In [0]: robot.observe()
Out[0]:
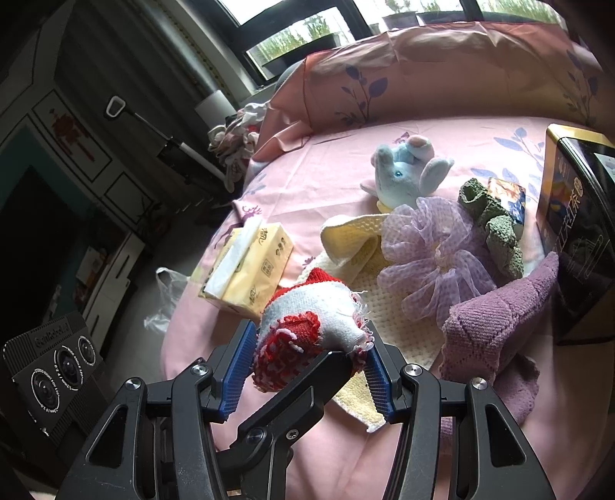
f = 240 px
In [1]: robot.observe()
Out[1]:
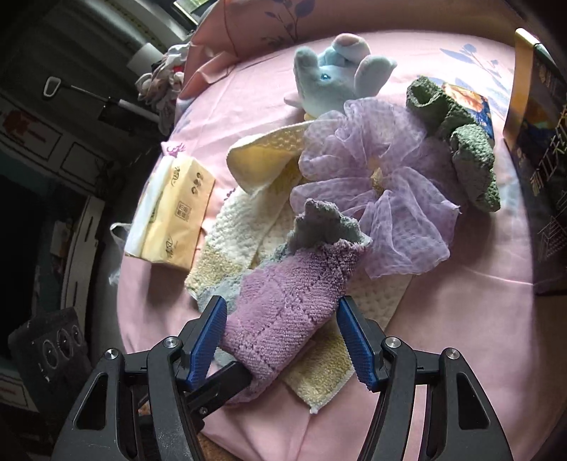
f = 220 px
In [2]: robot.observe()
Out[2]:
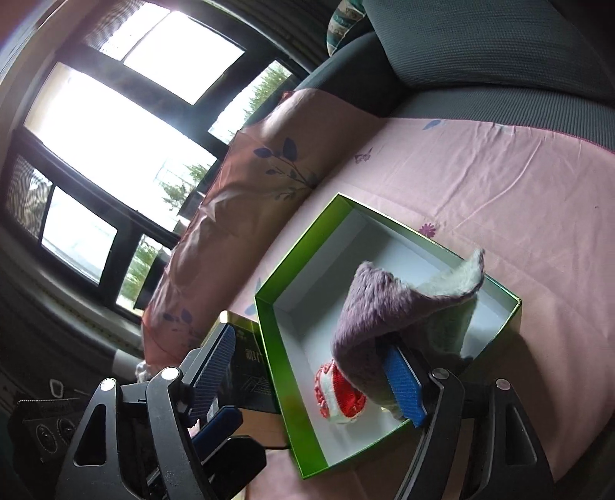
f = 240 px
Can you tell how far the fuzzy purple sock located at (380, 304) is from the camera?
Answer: 9 cm.
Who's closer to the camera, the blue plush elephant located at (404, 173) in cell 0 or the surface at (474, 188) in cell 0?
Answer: The surface at (474, 188) in cell 0.
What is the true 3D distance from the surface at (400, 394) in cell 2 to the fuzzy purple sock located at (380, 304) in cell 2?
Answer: 4 cm.
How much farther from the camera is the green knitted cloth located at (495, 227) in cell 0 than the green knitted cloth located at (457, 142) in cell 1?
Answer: 6 cm.
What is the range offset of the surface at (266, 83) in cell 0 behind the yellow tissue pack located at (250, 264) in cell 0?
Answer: 79 cm.
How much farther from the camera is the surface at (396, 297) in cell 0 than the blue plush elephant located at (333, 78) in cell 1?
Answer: 7 cm.
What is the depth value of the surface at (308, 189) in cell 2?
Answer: 58 cm.
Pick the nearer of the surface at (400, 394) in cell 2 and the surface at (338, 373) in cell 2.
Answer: The surface at (400, 394) in cell 2.
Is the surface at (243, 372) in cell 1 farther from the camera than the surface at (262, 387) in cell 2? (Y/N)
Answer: N.
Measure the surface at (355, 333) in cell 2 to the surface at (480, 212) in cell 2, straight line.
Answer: 23 cm.
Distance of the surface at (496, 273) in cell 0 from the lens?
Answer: 15 cm.
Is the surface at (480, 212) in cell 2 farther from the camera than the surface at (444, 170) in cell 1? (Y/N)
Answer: Y.
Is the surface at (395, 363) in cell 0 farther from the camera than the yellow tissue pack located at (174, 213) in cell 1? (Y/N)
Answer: N.
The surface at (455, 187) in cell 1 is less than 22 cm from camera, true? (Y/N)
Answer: Y.
